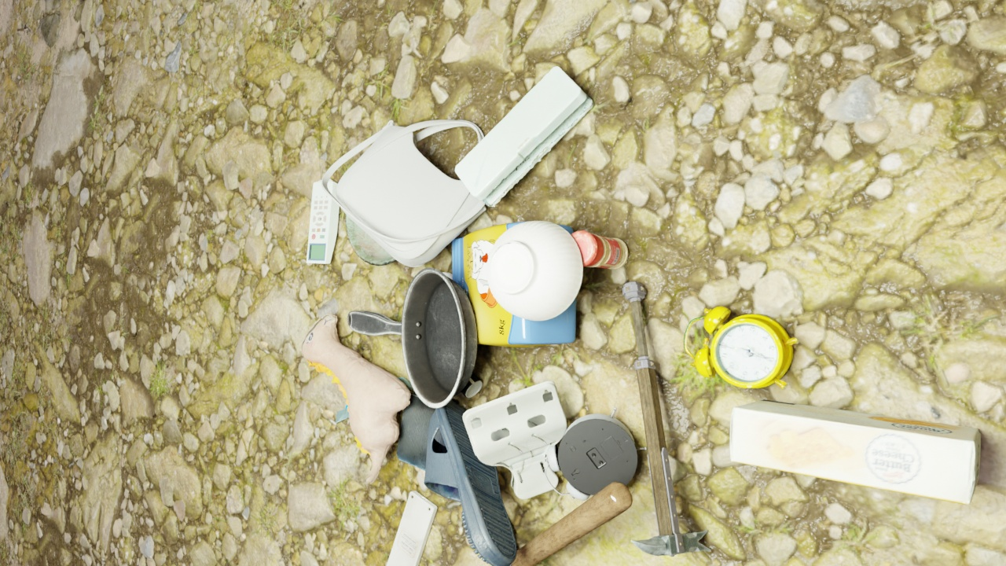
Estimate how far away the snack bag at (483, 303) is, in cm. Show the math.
Opposite edges: (453, 240), (573, 341)
Real size across the line of sight ≈ 21.0 cm
Apparent size = √((573 - 453)² + (341 - 240)²) = 157 px
Focal length ≈ 720 px
Distance from the camera = focal length × real size / apparent size = 720 × 21.0 / 157 = 96.3 cm
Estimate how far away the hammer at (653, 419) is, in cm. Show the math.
Opposite edges: (641, 283), (672, 556)
Real size across the line of sight ≈ 31.5 cm
Apparent size = √((672 - 641)² + (556 - 283)²) = 275 px
Distance from the camera = focal length × real size / apparent size = 720 × 31.5 / 275 = 82.5 cm
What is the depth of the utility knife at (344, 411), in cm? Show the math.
Opposite edges: (334, 415), (410, 383)
Real size across the line of sight ≈ 13.1 cm
Apparent size = √((410 - 334)² + (415 - 383)²) = 82 px
Distance from the camera = focal length × real size / apparent size = 720 × 13.1 / 82 = 115.0 cm
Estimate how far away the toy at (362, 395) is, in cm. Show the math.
Opposite edges: (324, 316), (392, 445)
Real size across the line of sight ≈ 22.8 cm
Apparent size = √((392 - 324)² + (445 - 316)²) = 146 px
Distance from the camera = focal length × real size / apparent size = 720 × 22.8 / 146 = 112.4 cm
